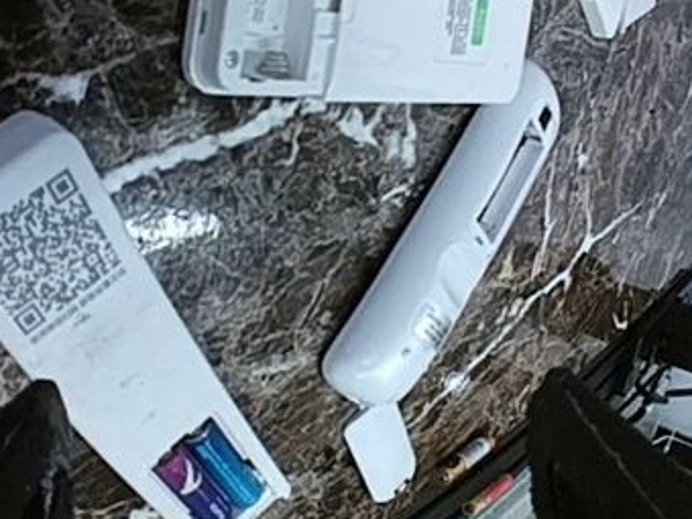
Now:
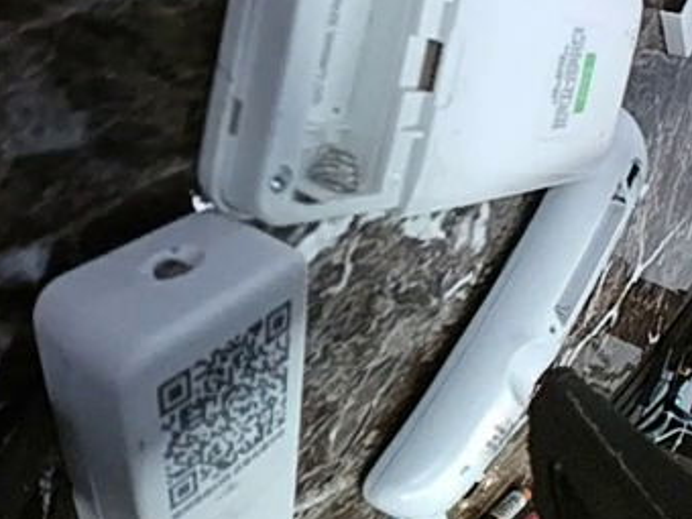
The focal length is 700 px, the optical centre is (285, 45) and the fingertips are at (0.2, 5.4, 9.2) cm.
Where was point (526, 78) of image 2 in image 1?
[419, 10]
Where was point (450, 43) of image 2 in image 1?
out of view
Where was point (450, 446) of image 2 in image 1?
[394, 332]
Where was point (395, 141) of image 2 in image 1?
[314, 44]
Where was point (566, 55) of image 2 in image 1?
out of view
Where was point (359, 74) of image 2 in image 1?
[290, 3]
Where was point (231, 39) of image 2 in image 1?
out of view
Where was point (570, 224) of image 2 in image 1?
[486, 151]
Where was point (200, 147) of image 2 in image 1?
[184, 31]
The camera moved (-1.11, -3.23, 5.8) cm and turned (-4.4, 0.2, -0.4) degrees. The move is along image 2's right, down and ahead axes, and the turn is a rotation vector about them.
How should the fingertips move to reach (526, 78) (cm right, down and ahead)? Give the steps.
Match in image 1: (419, 10)
Lens distortion: small
With the camera's turn undone = (419, 10) rotated by (4.4, -0.2, 0.4) degrees = (418, -43)
Disparity in y = -43 - 78 = -121 px
Pixels from centre = -43 - 45 = -88 px
Depth = (focal length * move down - pixels from centre * move ahead) / disparity = (700 * (-3.23) - (-88) * 5.8) / (-121) = (-2261 - (-510.4)) / (-121) = -1750.6 / (-121) = 14.5 cm
Right of the camera ≈ 5.2 cm
Down from the camera ≈ 0.7 cm
Offset = (right, down, depth) - fingertips = (5.2, 0.7, 14.5) - (0.2, 5.4, 9.2) = (5.0, -4.7, 5.3) cm
Would closing now pinch that exact spot? no
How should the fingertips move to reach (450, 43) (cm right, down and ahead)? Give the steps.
Match in image 1: out of view, so can't triangulate
Estimated depth ≈ 11.4 cm
Right of the camera = (x - centre x) * depth / focal length = (450 - 285) * 11.4 / 700 = 2.7 cm
Down from the camera = (y - centre y) * depth / focal length = (43 - 45) * 11.4 / 700 = 0.0 cm
Offset = (right, down, depth) - fingertips = (2.7, 0.0, 11.4) - (0.2, 5.4, 9.2) = (2.5, -5.4, 2.2) cm
Would closing now pinch that exact spot? no
